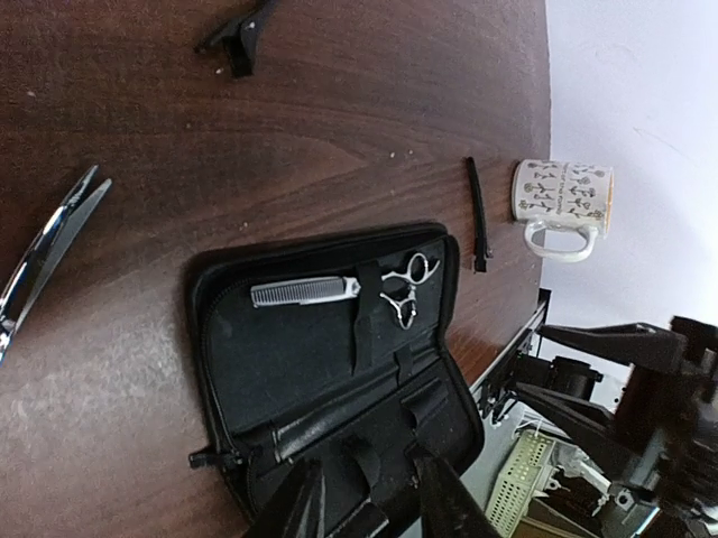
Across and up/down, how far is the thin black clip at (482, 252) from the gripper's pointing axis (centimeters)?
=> Right 11.1 centimeters, then down 4.0 centimeters.
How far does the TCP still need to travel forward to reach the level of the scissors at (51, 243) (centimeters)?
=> 3.2 centimeters.
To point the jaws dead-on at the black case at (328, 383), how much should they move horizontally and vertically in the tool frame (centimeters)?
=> Left 2.7 centimeters, then down 6.2 centimeters.
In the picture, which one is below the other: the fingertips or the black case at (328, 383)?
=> The fingertips.
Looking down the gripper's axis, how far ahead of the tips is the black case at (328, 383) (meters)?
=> 0.114 meters.
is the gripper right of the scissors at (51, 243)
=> Yep.
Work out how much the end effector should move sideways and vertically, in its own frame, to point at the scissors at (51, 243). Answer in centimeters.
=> Left 11.3 centimeters, then up 5.7 centimeters.
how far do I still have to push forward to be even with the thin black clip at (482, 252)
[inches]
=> 11.2 inches.
